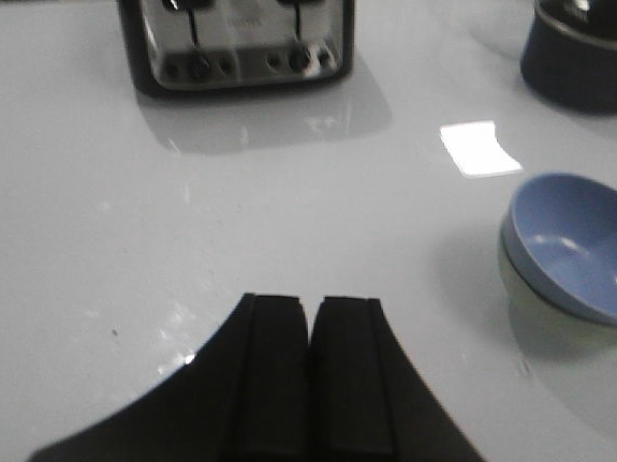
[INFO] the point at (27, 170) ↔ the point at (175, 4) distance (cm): 22.6
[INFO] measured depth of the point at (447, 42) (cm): 74.6
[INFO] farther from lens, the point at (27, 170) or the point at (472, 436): point at (27, 170)
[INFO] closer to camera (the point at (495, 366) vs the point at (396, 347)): point at (396, 347)
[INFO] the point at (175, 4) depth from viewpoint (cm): 53.4
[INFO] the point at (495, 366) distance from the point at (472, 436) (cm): 6.0
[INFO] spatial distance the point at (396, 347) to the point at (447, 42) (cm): 73.3
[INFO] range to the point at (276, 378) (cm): 8.9
